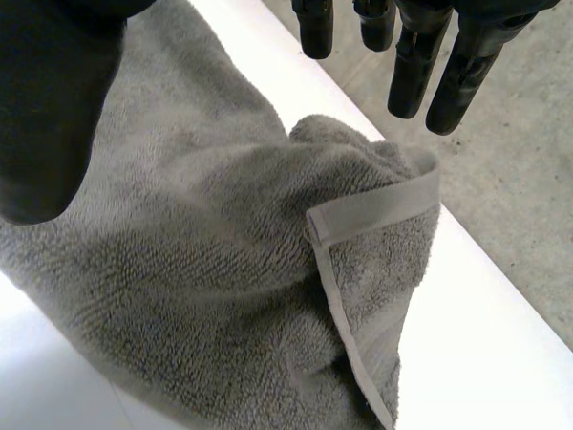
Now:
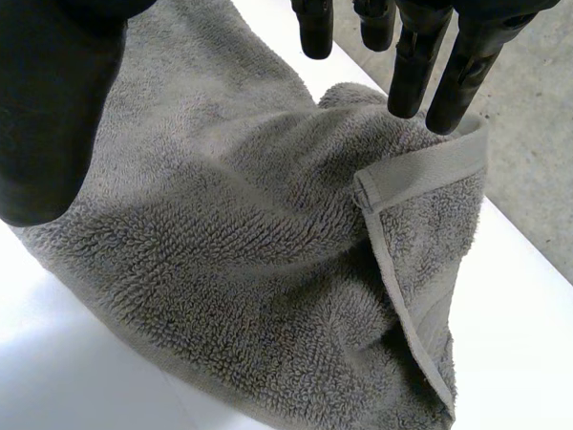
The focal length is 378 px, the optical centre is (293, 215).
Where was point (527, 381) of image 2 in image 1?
[481, 401]
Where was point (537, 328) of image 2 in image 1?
[495, 349]
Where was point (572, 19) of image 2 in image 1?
[536, 58]
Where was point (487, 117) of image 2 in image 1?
[458, 144]
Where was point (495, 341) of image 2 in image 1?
[452, 362]
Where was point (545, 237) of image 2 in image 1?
[510, 261]
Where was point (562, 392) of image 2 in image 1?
[514, 411]
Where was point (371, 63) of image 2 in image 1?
[351, 86]
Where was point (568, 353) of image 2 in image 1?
[524, 373]
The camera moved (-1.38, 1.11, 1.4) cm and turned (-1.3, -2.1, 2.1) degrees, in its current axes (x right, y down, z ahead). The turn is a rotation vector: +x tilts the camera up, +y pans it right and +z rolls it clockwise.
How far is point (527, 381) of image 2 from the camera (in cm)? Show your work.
In image 1: (481, 401)
Lens distortion: small
With the camera's turn undone = (481, 401) rotated by (1.3, 2.1, -2.1) degrees = (503, 387)
Disparity in x = 503 - 527 = -24 px
Pixels from centre = 503 - 293 = 210 px
Depth = (focal length × move right - pixels from centre × move ahead) / disparity = (378 × (-1.38) - 210 × 1.4) / (-24) = (-521.64 - 294) / (-24) = -815.64 / (-24) = 34.0 cm
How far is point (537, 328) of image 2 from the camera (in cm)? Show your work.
In image 1: (495, 349)
Lens distortion: small
With the camera's turn undone = (495, 349) rotated by (1.3, 2.1, -2.1) degrees = (516, 334)
Disparity in x = 516 - 537 = -21 px
Pixels from centre = 516 - 293 = 223 px
Depth = (focal length × move right - pixels from centre × move ahead) / disparity = (378 × (-1.38) - 223 × 1.4) / (-21) = (-521.64 - 312.2) / (-21) = -833.84 / (-21) = 39.7 cm
